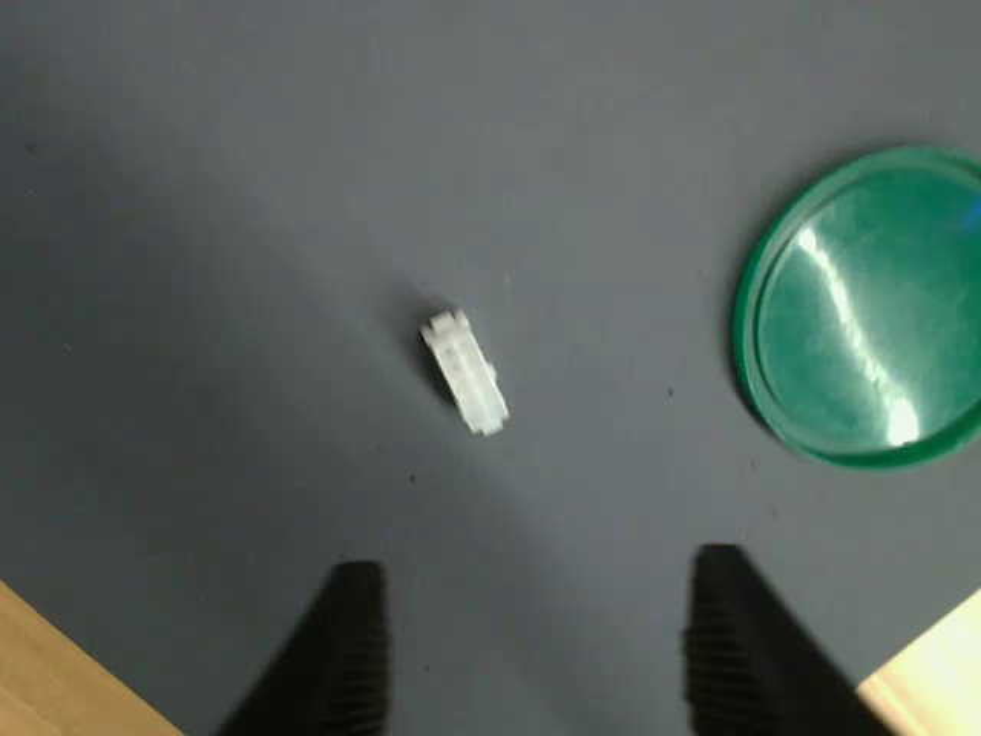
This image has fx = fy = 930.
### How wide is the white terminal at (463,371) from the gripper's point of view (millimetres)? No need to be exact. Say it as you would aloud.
Eleven millimetres.

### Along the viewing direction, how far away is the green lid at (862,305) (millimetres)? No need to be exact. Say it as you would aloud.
Two hundred fifty millimetres.

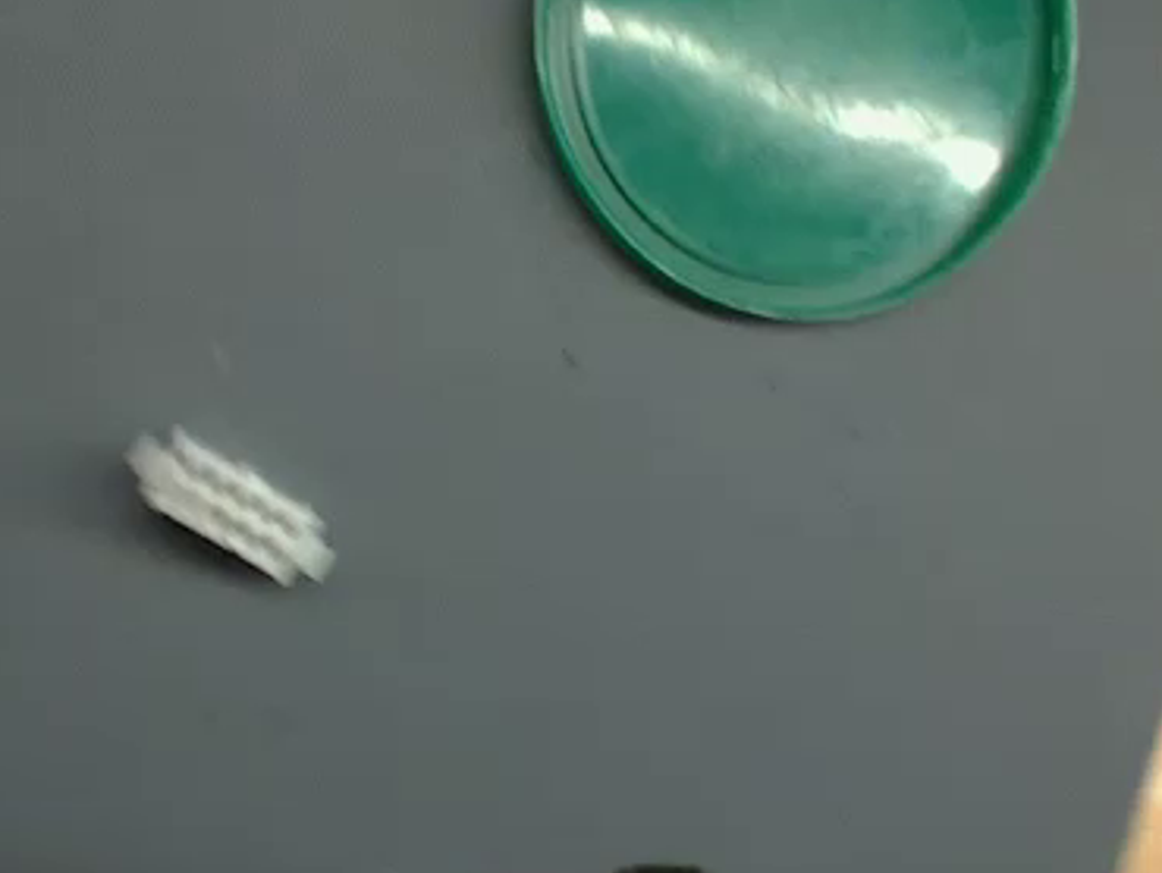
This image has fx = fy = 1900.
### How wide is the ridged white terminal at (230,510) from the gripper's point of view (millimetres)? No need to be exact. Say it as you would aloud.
Twelve millimetres.

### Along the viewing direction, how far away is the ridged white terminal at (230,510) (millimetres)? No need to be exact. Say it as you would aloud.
Two hundred seventy-six millimetres.

